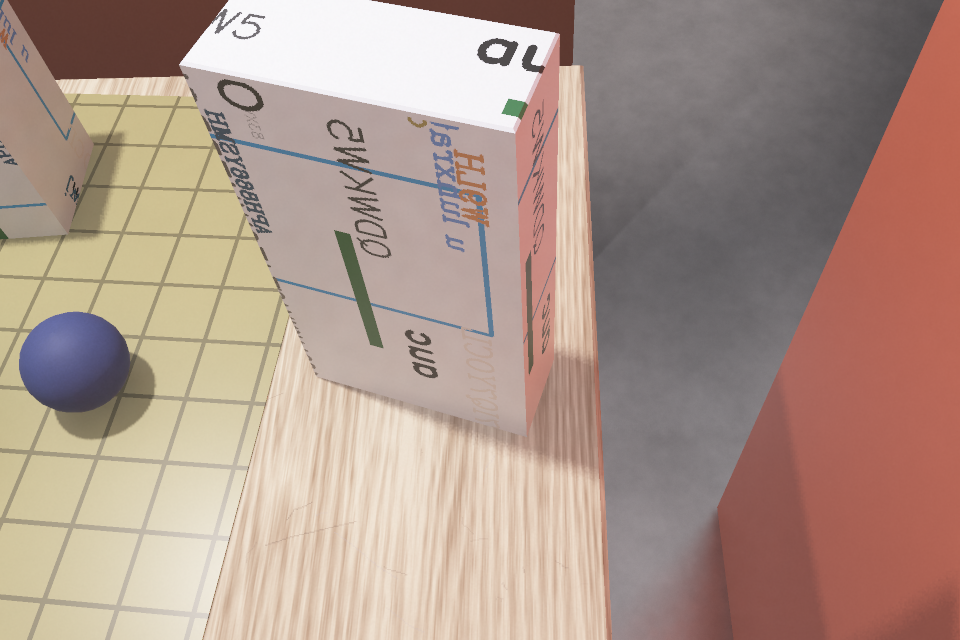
### What distance separates the box @ (397,191) from the camera? [cm] Tell me briefly.
Estimated at 23.5 centimetres.

### What distance separates pixel (538,295) from the camera? [cm] Tell me briefly.
Estimated at 28.3 centimetres.

### What distance separates the ball @ (74,362) from the camera? [cm] Tell me briefly.
Estimated at 32.5 centimetres.

### What distance separates pixel (34,310) from the camera? [cm] Tell me briefly.
Estimated at 38.3 centimetres.

### What distance separates pixel (209,145) from the camera? [cm] Tell me briefly.
Estimated at 43.4 centimetres.

